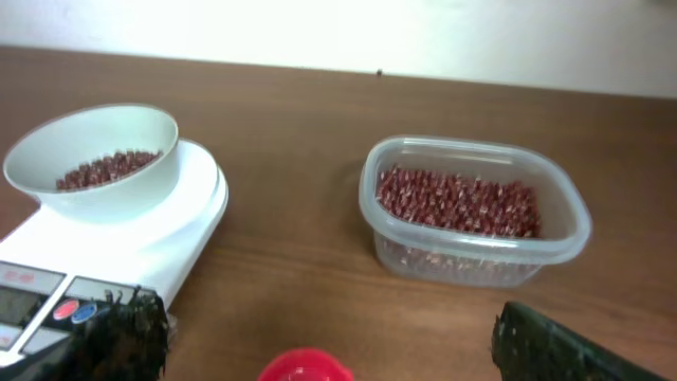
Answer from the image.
Which way is the white bowl @ (x=80, y=137), left or right of the gripper jaws?

Left.

hey which is nearer the gripper tips, the scale @ (x=69, y=259) or the red scoop @ (x=307, y=364)?

The red scoop.

how much further does the gripper need to advance to be level with the white bowl @ (x=80, y=137)
In mm, please. Roughly is fine.

223 millimetres.

